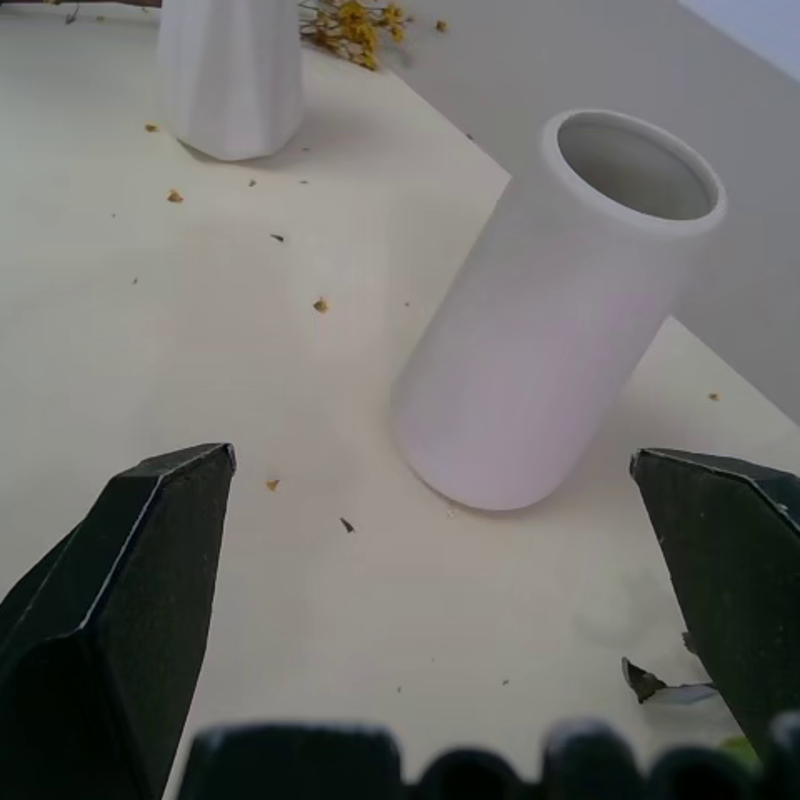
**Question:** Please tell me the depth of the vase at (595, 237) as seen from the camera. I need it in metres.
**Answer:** 0.178 metres or so.

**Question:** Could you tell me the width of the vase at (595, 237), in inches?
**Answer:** Around 2.5 inches, I'd say.

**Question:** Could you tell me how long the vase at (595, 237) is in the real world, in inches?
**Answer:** I'd guess 5.9 inches.

